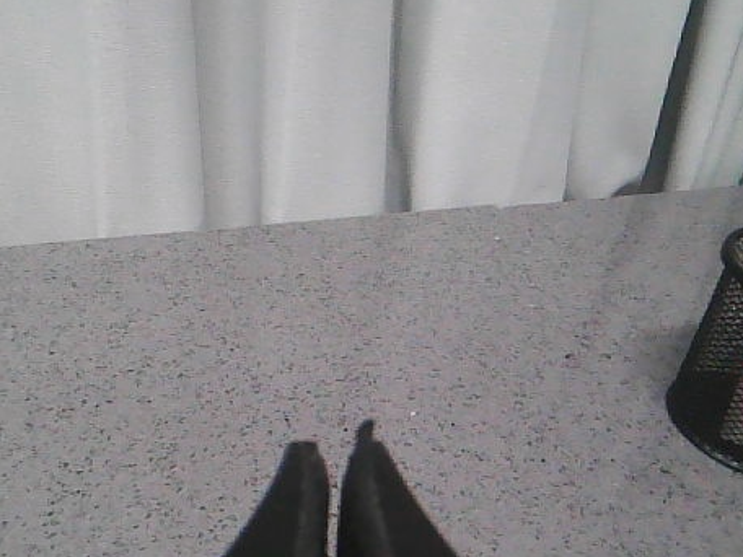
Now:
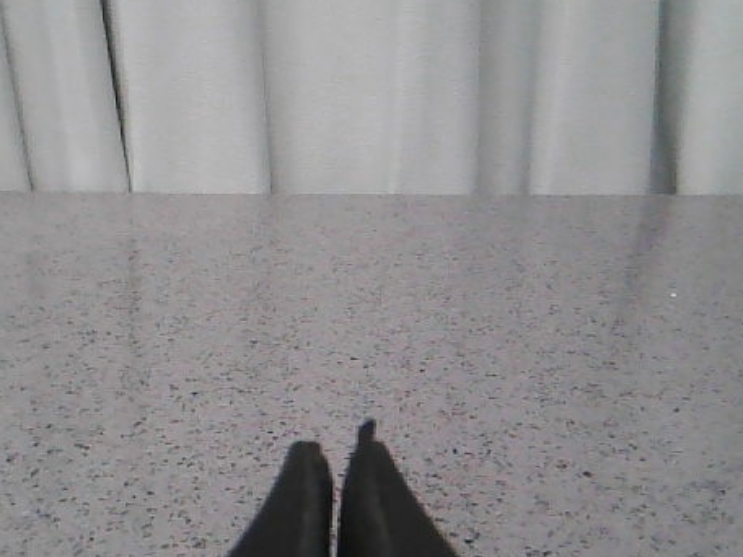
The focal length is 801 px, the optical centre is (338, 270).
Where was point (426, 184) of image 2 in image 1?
[142, 227]
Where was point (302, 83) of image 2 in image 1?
out of view
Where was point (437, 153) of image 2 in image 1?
[152, 193]
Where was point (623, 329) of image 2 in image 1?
hidden
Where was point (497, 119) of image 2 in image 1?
[220, 142]
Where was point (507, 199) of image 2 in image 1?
[238, 240]
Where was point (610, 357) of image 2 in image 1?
hidden
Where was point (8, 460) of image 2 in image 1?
out of view
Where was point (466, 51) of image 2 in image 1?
[176, 78]
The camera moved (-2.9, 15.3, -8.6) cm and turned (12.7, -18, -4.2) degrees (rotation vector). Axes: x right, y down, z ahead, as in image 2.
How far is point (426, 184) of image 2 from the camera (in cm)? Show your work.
Match in image 1: (142, 227)
Lens distortion: small
Without the rotation = (142, 227) rotated by (-12.7, 18, 4.2) degrees = (395, 401)
Shift in y = 401 - 184 = 217 px
Pixels from centre = 401 - 270 = 131 px
Depth = (focal length × move down - pixels from centre × move ahead) / shift = (801 × 15.3 - 131 × (-8.6)) / 217 = (12255.3 - (-1126.6)) / 217 = 13381.9 / 217 = 61.7 cm
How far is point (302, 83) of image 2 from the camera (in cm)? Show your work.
Match in image 1: out of view, so can't triangulate
Depth ≈ 61.8 cm
